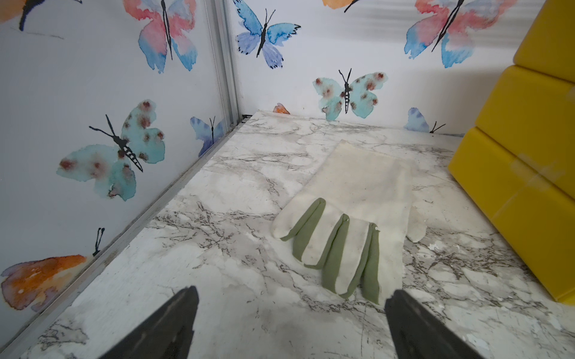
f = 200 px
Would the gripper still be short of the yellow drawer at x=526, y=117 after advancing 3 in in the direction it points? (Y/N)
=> Y.
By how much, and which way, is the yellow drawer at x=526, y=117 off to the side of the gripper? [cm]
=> 25.3 cm right to line up with the yellow drawer at x=526, y=117.
